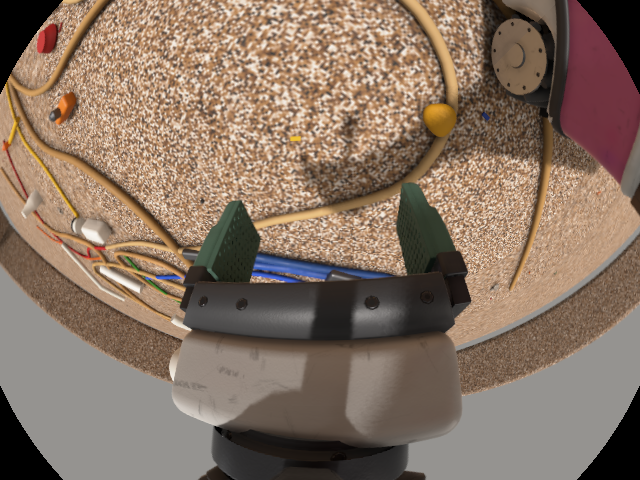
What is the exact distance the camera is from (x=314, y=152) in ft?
0.989

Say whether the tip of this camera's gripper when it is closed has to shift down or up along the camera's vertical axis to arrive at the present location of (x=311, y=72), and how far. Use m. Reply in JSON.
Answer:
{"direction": "up", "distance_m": 0.195}

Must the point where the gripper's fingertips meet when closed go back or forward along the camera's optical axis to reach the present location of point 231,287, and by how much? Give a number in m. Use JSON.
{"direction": "back", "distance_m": 0.058}

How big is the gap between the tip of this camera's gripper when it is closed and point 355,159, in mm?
214

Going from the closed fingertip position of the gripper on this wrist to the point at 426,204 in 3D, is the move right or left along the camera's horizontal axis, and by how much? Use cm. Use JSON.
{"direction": "right", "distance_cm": 5.1}

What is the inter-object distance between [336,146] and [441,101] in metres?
0.173

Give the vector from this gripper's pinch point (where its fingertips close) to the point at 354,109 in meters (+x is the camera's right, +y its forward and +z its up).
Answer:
(0.045, 0.116, 0.160)

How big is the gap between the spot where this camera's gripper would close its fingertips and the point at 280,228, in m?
0.313

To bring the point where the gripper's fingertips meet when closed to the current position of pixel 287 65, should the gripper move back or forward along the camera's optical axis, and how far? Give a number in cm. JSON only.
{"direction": "forward", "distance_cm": 7.1}

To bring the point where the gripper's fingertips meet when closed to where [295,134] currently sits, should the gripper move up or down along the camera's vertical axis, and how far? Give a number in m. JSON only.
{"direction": "up", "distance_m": 0.136}

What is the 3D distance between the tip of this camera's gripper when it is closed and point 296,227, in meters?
0.302

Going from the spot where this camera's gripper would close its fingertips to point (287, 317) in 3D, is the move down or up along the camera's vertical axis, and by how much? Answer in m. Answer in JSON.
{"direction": "down", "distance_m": 0.041}

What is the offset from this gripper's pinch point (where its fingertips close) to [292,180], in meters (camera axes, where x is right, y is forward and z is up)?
(-0.047, 0.212, 0.083)

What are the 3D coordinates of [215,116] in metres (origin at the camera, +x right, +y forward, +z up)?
(-0.155, 0.251, 0.183)

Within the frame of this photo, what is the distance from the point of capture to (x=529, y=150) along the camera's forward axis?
0.233 metres

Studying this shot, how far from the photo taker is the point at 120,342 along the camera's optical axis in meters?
1.334

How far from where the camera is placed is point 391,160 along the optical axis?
0.994 feet

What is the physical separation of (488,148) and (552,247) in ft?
2.027

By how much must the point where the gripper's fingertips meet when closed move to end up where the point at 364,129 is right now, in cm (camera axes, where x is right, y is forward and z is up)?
(6.2, 13.8, 14.0)

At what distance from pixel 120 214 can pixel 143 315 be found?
1527 millimetres
